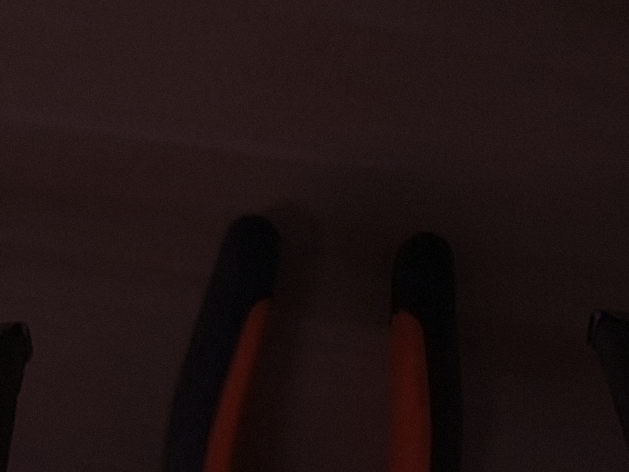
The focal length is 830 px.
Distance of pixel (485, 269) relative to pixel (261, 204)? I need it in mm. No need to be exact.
51

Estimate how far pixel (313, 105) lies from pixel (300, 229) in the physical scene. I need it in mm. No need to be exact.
30

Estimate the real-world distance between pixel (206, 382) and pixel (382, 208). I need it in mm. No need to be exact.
58

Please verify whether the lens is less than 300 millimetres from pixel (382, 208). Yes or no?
Yes

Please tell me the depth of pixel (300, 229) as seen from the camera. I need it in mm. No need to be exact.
182

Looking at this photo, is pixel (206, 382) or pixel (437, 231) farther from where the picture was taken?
pixel (437, 231)

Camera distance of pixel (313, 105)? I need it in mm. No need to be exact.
191

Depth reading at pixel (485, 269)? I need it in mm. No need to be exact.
185

